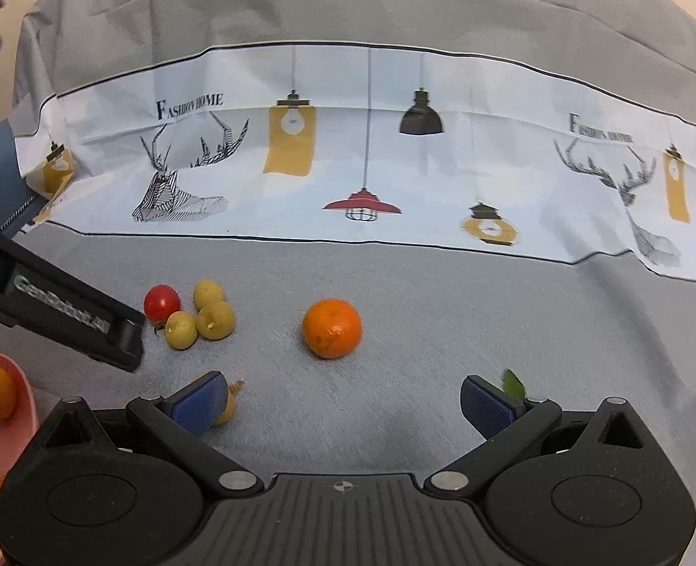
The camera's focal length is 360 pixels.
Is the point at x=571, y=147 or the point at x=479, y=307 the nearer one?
the point at x=479, y=307
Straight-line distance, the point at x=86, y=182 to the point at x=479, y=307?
556 mm
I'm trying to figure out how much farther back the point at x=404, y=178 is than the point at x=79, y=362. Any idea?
197 mm
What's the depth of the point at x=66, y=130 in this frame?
382 mm
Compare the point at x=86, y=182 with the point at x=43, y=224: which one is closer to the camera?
the point at x=43, y=224
